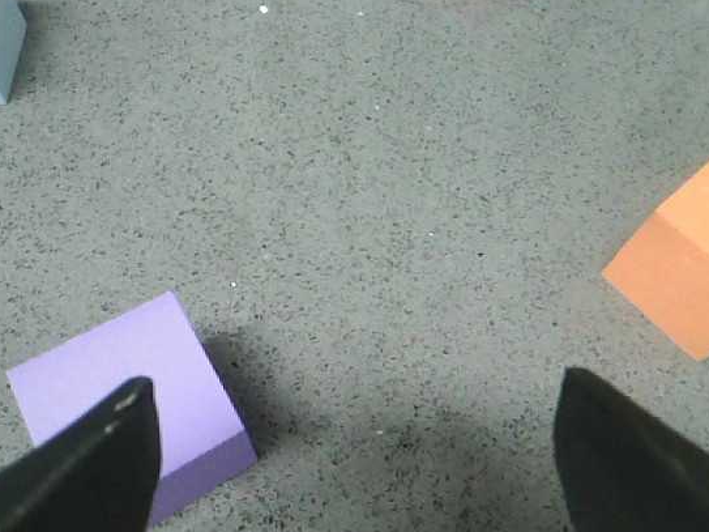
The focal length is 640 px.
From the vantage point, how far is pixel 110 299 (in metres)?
0.30

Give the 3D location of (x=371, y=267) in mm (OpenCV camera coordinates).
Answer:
(8, 1, 316)

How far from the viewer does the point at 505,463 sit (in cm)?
27.8

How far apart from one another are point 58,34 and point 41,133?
7.1cm

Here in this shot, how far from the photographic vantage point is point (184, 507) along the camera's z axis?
0.26 metres

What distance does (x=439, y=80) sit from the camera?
37.1 centimetres

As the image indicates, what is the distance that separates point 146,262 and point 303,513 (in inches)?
5.37

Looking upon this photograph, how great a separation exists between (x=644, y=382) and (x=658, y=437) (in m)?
0.24

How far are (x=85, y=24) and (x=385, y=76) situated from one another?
17.8 centimetres

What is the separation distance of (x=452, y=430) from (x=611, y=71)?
0.788 ft

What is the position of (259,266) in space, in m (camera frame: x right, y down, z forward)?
(-0.046, 0.000, 0.312)

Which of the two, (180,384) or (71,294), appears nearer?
(180,384)

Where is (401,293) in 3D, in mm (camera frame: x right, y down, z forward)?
(23, 13, 311)

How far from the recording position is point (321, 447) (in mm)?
277

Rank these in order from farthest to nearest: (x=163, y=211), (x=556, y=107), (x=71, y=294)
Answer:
(x=556, y=107) > (x=163, y=211) > (x=71, y=294)

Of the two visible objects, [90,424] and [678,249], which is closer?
[90,424]

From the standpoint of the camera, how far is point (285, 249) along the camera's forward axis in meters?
0.32

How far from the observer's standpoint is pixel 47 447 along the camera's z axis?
83mm

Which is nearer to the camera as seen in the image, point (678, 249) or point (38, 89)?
point (678, 249)

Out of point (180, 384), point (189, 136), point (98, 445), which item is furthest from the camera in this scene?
point (189, 136)

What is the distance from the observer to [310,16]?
1.274ft

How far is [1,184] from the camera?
0.32m

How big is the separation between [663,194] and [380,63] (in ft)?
0.57
